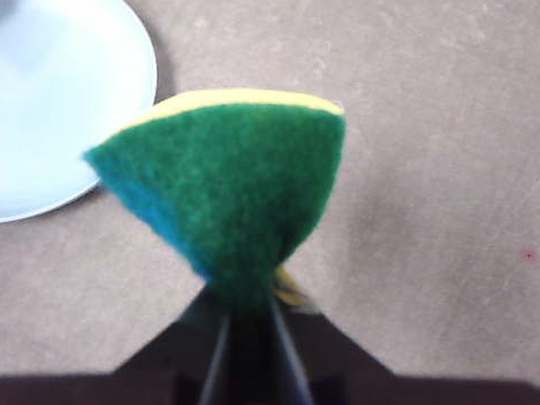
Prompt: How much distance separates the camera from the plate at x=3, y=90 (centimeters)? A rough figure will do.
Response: Roughly 36 cm.

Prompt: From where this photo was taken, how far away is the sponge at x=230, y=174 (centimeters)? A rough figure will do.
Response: 10 cm from the camera.

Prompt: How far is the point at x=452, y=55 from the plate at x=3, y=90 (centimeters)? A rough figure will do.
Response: Just about 34 cm.

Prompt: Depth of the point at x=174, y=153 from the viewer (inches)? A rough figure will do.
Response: Its depth is about 4 in.

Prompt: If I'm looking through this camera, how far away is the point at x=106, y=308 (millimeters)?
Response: The point at x=106, y=308 sits about 322 mm away.

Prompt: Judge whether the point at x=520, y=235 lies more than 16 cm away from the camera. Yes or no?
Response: Yes

